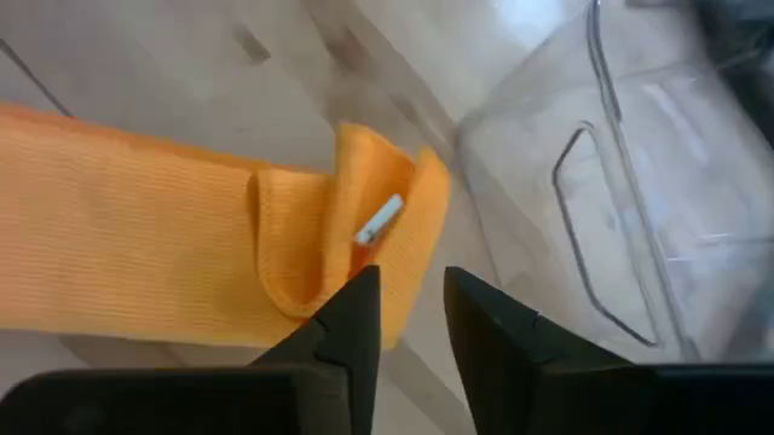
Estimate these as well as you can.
sideways move needed to align with the orange towel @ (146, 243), in m? 0.096 metres to the left
How much should the claw move across and up or down to aim at the small white tag, in m? 0.014 metres to the left and 0.007 metres up
How far back from the lens is the orange towel, in m? 0.139 metres
tcp to the small white tag along the approach axis, how far
Give it in m. 0.032 metres
